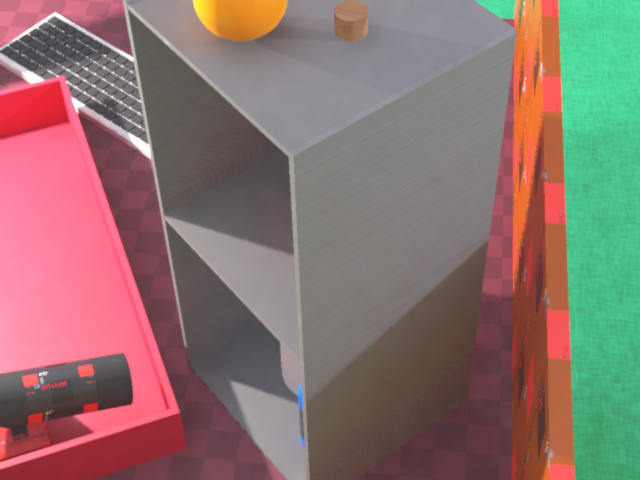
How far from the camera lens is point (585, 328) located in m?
2.447

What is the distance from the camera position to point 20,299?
1483 mm

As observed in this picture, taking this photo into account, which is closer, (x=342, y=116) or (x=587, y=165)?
(x=342, y=116)

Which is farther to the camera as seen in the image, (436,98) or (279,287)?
(279,287)

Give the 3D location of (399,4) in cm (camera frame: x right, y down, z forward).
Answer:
(6.7, -20.0, 99.6)

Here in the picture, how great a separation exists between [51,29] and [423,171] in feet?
3.253

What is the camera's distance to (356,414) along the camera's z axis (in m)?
1.212

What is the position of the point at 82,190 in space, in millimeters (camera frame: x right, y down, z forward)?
(-325, -68, 1607)

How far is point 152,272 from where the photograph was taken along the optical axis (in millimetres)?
1512

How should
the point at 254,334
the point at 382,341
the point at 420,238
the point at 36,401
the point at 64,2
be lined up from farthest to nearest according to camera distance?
the point at 64,2 → the point at 254,334 → the point at 36,401 → the point at 382,341 → the point at 420,238

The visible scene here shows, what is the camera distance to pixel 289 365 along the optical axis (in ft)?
4.407

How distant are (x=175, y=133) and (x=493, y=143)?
1.015ft

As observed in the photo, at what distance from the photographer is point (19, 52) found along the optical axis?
5.863ft

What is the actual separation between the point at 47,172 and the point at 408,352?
0.670 metres

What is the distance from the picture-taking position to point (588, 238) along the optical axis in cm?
261.0

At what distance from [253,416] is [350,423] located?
18.0 cm

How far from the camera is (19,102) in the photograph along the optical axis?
5.423 feet
